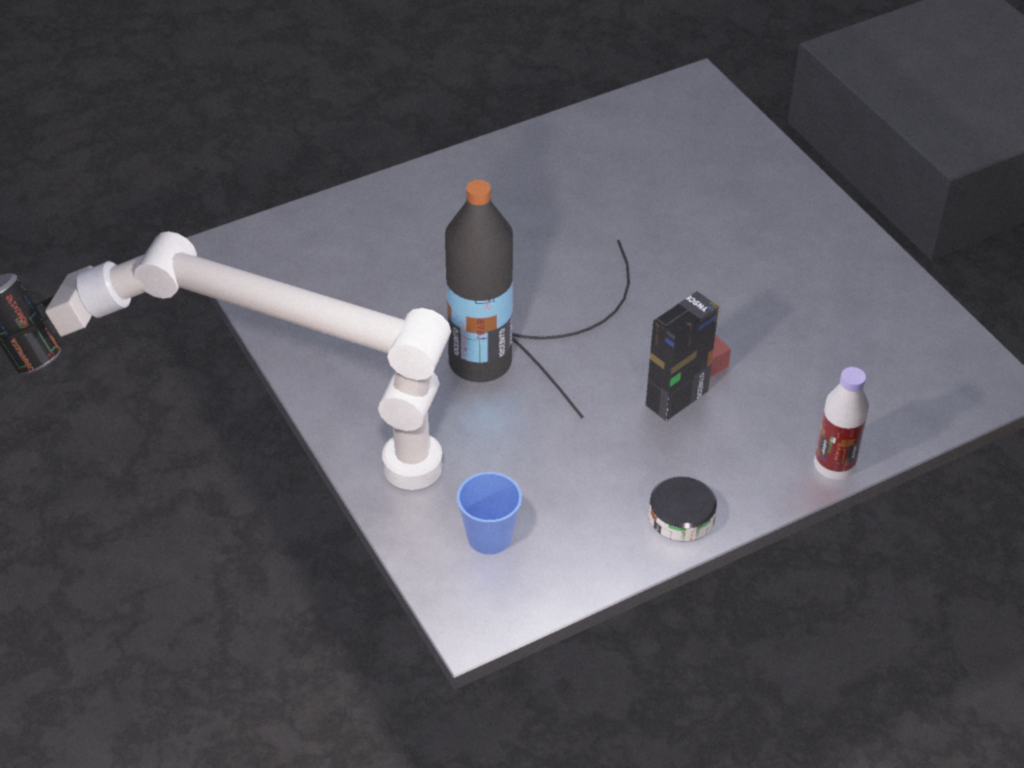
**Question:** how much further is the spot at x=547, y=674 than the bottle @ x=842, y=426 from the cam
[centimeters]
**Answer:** 66

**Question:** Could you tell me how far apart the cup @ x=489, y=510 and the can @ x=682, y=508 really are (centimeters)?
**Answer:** 24

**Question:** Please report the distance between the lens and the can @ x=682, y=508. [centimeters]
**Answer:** 223

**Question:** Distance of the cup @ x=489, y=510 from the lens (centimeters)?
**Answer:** 225

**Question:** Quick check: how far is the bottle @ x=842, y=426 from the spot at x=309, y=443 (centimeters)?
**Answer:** 69

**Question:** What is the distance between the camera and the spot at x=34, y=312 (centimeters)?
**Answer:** 233

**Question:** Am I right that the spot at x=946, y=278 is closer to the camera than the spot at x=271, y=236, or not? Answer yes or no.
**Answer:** No.

